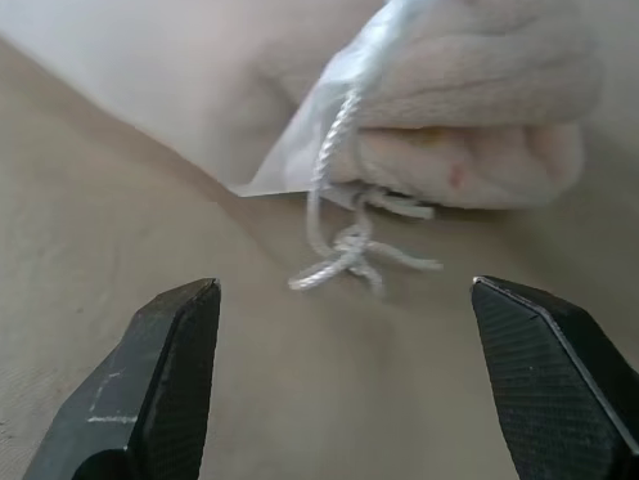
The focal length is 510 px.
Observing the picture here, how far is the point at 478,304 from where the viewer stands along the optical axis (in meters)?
0.104

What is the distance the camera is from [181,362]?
0.072 metres

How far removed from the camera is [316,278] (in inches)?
6.04

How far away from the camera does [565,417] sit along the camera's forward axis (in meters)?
0.069

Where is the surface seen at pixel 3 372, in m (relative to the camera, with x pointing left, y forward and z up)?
(0.070, 0.107, -0.029)

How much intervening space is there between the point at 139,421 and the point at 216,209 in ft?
0.356

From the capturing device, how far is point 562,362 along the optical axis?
2.77 inches

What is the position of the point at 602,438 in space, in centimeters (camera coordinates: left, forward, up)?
(-3.4, 6.1, -2.4)

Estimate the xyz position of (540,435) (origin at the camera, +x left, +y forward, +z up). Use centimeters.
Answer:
(-3.3, 7.5, -2.9)

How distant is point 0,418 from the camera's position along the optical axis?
0.331 ft

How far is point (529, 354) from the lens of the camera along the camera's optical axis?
3.15 inches

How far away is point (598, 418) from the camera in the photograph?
0.205 feet

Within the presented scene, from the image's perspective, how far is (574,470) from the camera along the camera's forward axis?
0.066 metres
